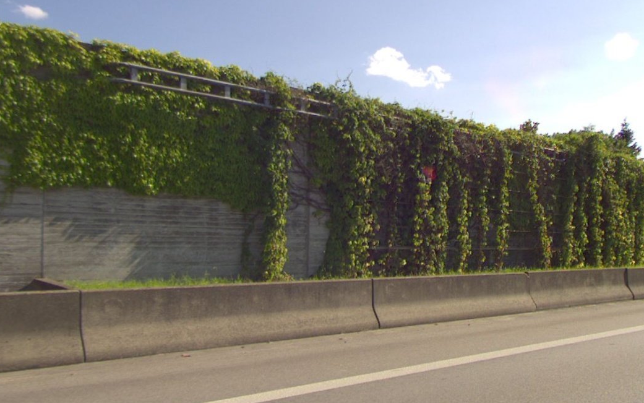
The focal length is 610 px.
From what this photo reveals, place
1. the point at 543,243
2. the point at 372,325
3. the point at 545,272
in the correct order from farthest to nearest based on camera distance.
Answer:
the point at 543,243
the point at 545,272
the point at 372,325

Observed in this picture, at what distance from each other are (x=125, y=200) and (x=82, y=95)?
65.5 inches

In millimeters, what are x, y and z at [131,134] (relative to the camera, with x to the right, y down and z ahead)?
(-3048, -1029, 10055)

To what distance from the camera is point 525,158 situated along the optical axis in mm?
17174

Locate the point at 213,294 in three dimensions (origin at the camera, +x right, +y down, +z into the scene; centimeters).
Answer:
(-156, 129, 880)

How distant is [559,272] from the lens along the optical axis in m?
14.7

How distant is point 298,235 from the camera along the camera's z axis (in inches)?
481

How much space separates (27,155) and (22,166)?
0.16 metres

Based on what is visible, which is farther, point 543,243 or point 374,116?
point 543,243

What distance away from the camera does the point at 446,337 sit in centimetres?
974

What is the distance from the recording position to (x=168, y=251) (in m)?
10.5

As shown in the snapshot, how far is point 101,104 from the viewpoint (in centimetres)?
978

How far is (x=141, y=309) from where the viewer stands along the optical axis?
815cm

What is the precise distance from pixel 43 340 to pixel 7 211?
2.54m

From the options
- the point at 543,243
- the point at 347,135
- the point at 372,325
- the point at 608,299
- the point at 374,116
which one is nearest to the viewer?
the point at 372,325

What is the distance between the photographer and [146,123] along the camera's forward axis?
10.2 meters

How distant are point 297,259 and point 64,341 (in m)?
5.46

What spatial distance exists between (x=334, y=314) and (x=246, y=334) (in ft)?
5.82

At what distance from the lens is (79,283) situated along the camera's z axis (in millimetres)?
8863

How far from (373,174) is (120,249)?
5401mm

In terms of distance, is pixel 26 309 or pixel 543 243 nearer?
pixel 26 309

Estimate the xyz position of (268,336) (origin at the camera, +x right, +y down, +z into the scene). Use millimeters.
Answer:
(-802, 1945, 9135)
